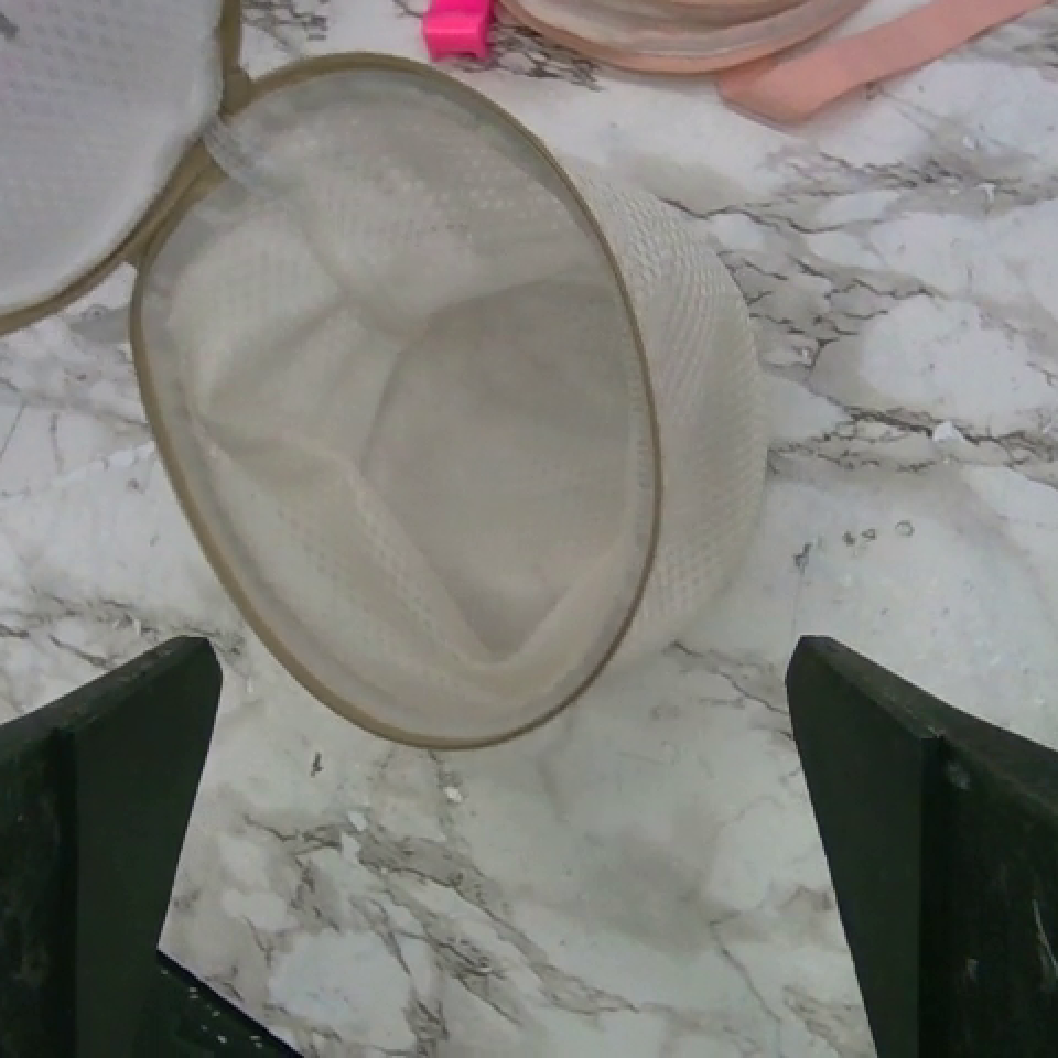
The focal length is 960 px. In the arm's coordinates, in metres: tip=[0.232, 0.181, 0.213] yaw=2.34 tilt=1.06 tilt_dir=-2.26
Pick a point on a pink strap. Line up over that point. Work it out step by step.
Pink strap: at (783, 89)
Spot straight below the gripper: (624, 679)
Gap right in the image ≈ 0.066 m
Gap up in the image ≈ 0.210 m
Image right, in the arm's axes = (cos(yaw), sin(yaw)) = (cos(2.34), sin(2.34)) = (-0.696, 0.718)
Image up, in the arm's axes = (-sin(yaw), cos(yaw)) = (-0.718, -0.696)
Move = gap right × image right + gap up × image up = 0.066 × (-0.696, 0.718) + 0.210 × (-0.718, -0.696) = (-0.197, -0.099) m
New position = tip + move = (0.232, 0.181) + (-0.197, -0.099) = (0.035, 0.082) m
Distance to move = √((-0.197)² + (-0.099)²) = 0.220 m
Lined up already (within 0.02 m)? 0.220 ≥ 0.02, so no
